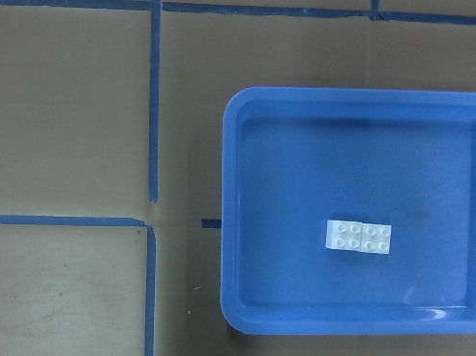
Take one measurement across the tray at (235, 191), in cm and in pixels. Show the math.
Physical size ≈ 25.9 cm
Edges: (351, 89), (351, 334)
Size in pixels = 334 - 89 = 245 px
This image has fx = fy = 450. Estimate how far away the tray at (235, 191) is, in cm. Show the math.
Distance = focal length · physical size / size in pixels = 450 · 25.9 / 245 = 47.6 cm
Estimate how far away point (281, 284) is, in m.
0.511
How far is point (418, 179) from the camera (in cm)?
50.2
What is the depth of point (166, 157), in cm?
48.8
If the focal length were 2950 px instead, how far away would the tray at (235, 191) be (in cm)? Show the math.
Distance = focal length · physical size / size in pixels = 2950 · 25.9 / 245 = 311.9 cm
